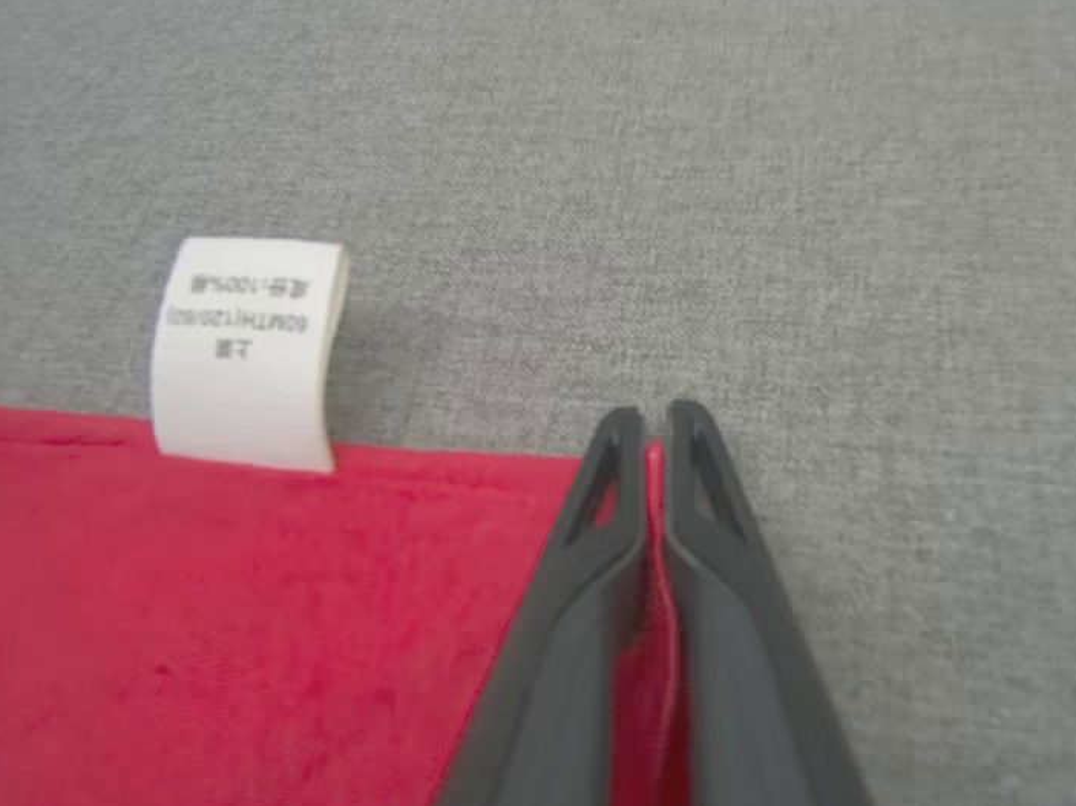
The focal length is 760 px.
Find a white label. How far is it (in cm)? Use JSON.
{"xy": [253, 298], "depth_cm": 10.3}
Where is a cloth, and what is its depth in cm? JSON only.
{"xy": [49, 639], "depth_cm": 9.6}
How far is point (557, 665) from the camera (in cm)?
6.2
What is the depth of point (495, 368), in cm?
11.6
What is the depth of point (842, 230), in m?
0.121
